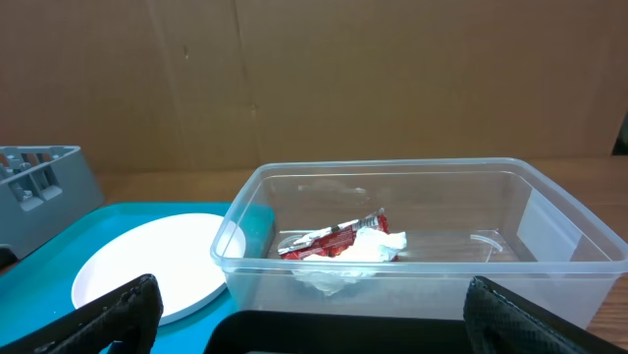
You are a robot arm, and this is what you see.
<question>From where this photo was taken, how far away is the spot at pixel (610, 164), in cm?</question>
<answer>The spot at pixel (610, 164) lies at roughly 55.3 centimetres from the camera.</answer>
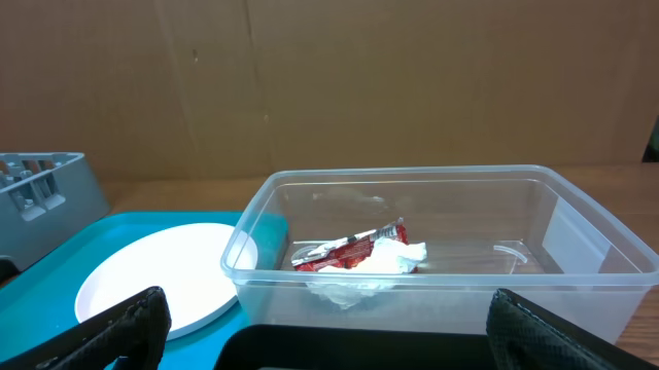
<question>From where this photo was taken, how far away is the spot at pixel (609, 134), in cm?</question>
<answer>The spot at pixel (609, 134) lies at roughly 56.8 centimetres from the camera.</answer>
